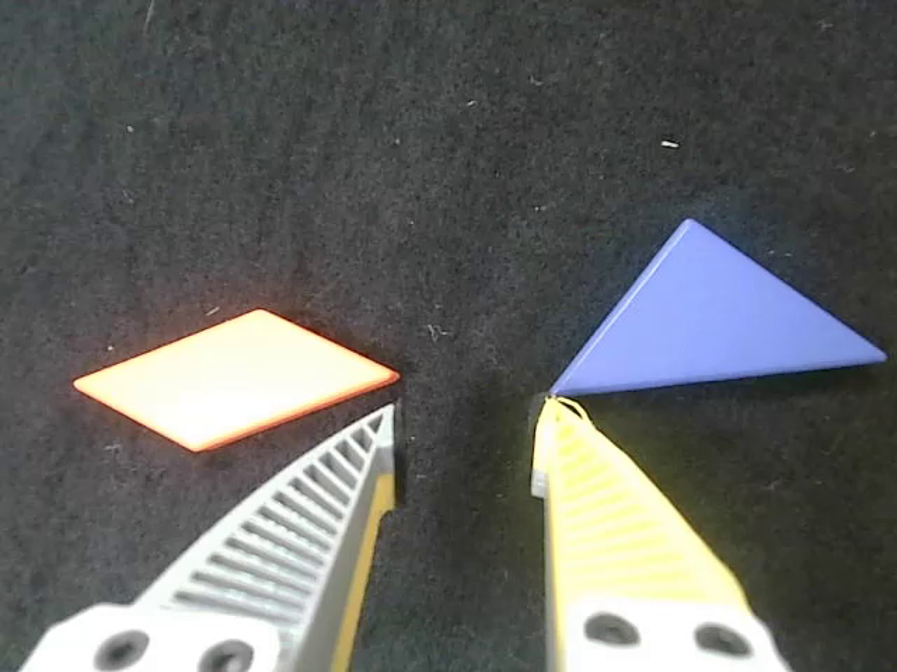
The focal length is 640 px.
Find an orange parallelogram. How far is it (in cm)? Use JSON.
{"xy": [234, 380], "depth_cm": 15.3}
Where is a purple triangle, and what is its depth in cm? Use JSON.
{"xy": [708, 322], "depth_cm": 13.2}
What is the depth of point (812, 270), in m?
0.14
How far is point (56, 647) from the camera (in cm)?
7.2
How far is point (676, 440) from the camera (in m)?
0.14
